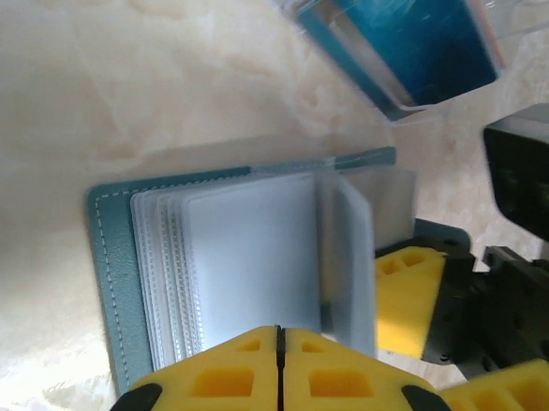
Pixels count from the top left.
<question>Distance of the teal cover near (x=111, y=266) from the lens in mm? Roughly is fine. Reply in plain English.</question>
<answer>The teal cover near (x=111, y=266) has a depth from the camera of 117 mm.</answer>
<question>Distance of the spot at pixel (x=12, y=340) from the lens in mm? Roughly is fine. Reply in plain English.</question>
<answer>The spot at pixel (x=12, y=340) has a depth from the camera of 102 mm.</answer>
<question>Distance of the spot at pixel (x=430, y=300) from the lens in mm? Roughly is fine. Reply in plain English.</question>
<answer>The spot at pixel (x=430, y=300) has a depth from the camera of 170 mm.</answer>
